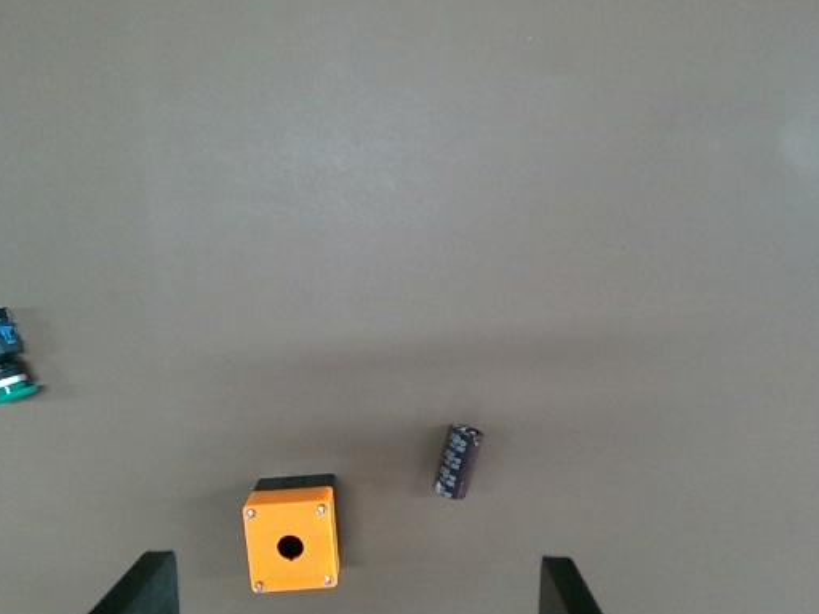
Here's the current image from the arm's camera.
The approach-axis offset between the TCP and the orange box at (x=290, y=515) is 13.2 inches.
The sideways correction needed to align the end effector with the orange box is 3.2 inches left.
